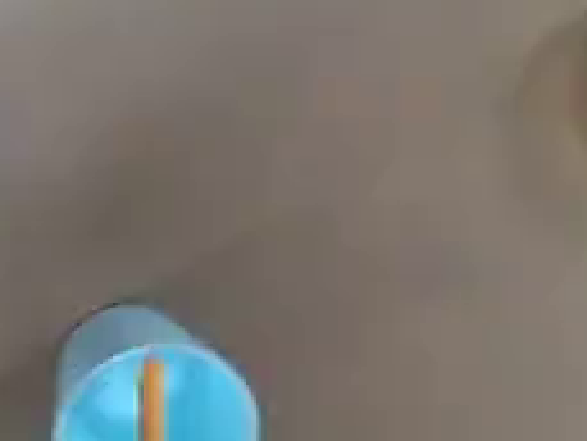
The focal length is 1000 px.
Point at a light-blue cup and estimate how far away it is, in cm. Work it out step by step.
Pixel: (101, 360)
Edge pixels: (57, 394), (252, 394)
Apparent span = 252 - 57 = 195 px
Actual span ~ 7.4 cm
Distance = focal length * actual span / apparent span = 1000 * 7.4 / 195 = 37.9 cm
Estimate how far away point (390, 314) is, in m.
0.473
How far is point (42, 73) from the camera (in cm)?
41.2
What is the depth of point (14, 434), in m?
0.441
